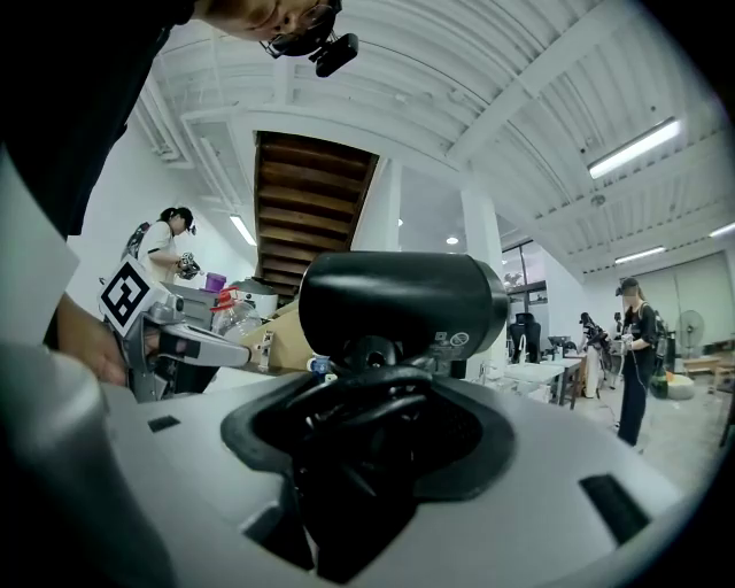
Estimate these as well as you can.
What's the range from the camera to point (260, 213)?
189 cm
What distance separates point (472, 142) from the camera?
118 cm
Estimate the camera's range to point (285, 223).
214 cm
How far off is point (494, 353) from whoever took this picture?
114 cm
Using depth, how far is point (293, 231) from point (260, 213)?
51 cm
